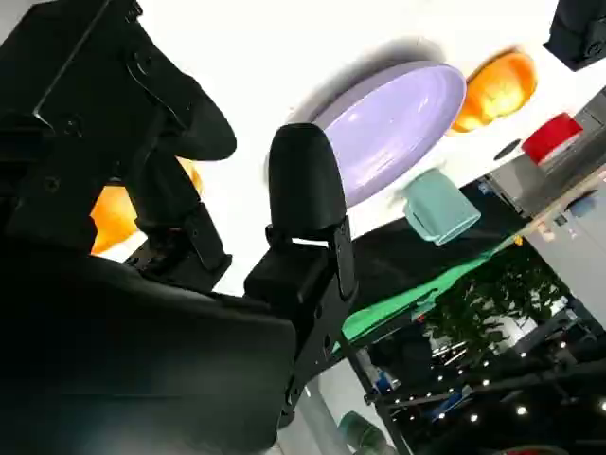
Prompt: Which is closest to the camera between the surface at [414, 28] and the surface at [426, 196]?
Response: I'd say the surface at [414, 28].

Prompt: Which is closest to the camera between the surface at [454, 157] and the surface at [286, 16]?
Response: I'd say the surface at [286, 16].

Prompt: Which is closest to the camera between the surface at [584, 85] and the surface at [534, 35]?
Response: I'd say the surface at [534, 35].

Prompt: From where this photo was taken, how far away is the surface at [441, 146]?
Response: Roughly 19.5 in.

